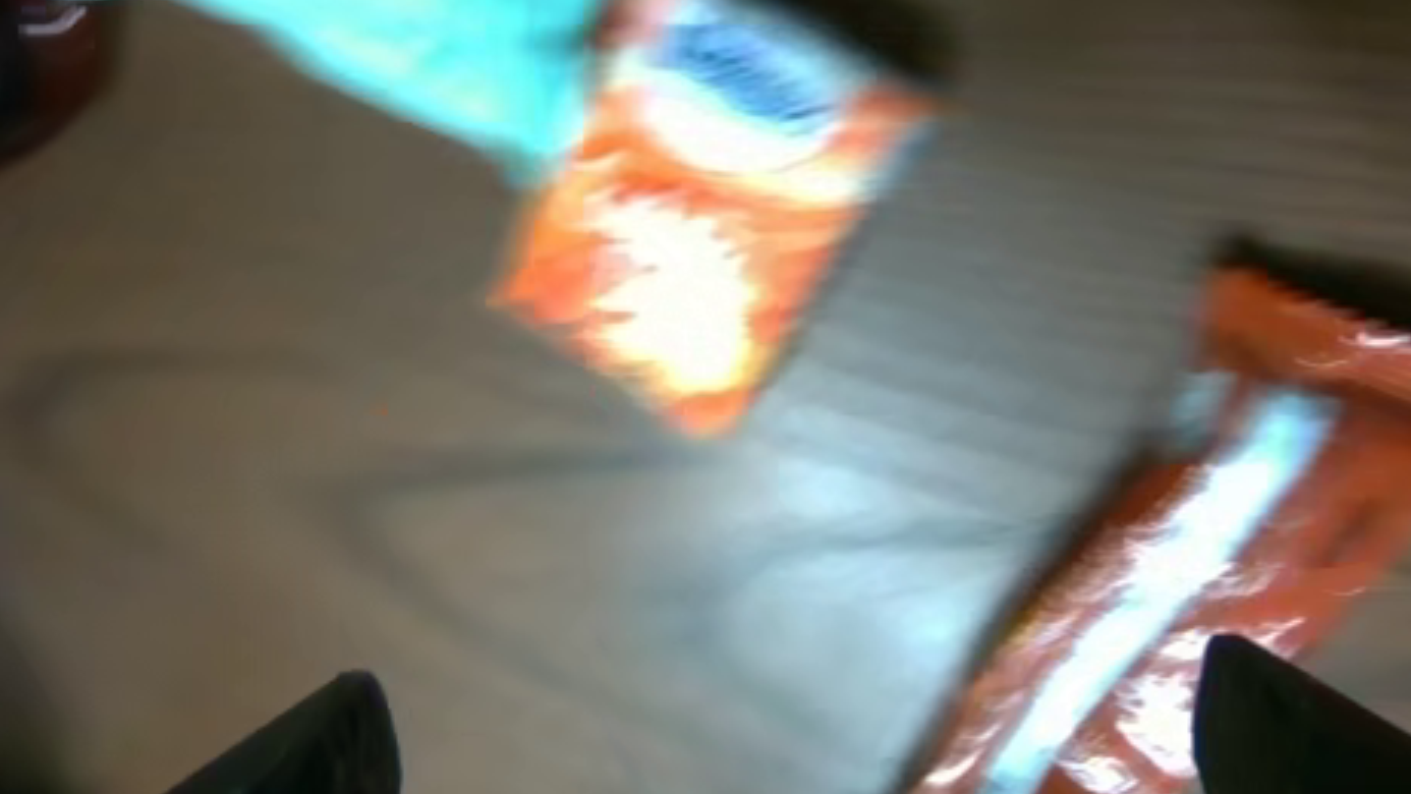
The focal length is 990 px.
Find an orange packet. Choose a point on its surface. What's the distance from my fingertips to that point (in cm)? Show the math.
Where the fingertips would meet: pixel (767, 738), depth ≈ 9.5 cm
Orange packet: pixel (700, 206), depth ≈ 17.5 cm
Forward = object depth - fingertip depth = 17.5 - 9.5 = 8.0 cm
Right of the fingertips ≈ -1.2 cm
Down from the fingertips ≈ -6.5 cm
Distance = √(forward² + right² + down²) = √(8.0² + (-1.2)² + (-6.5)²) = 10.4 cm
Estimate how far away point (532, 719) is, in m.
0.262
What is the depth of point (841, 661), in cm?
22.8
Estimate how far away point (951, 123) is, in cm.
18.7
